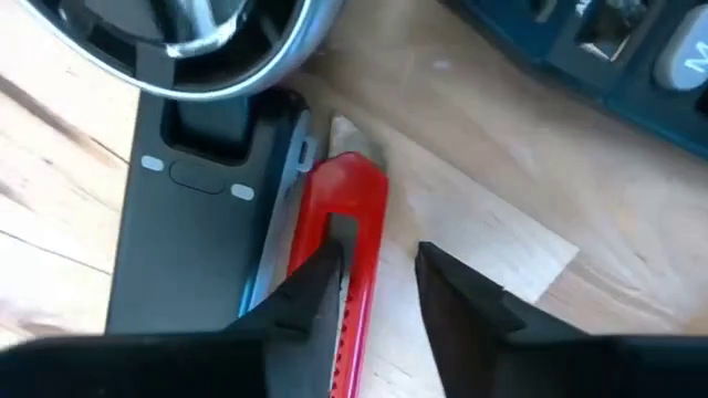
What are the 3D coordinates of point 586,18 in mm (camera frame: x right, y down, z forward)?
(47, -37, 72)

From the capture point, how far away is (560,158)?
0.319 feet

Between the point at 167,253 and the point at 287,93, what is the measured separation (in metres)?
0.05

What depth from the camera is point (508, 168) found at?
0.10m

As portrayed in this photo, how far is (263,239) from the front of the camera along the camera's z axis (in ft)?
0.30

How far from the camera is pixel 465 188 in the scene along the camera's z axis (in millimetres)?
100

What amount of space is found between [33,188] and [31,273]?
2.9 cm

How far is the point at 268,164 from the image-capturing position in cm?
8.8

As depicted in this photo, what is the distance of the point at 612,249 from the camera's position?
3.99 inches

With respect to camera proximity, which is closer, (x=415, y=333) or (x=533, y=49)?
(x=533, y=49)

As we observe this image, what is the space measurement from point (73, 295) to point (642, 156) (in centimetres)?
17.6

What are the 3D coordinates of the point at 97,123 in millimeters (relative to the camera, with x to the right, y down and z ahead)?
(-74, -22, 102)

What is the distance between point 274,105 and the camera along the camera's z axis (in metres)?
0.09

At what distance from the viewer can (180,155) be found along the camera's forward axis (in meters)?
0.09

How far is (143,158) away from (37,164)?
4.5cm
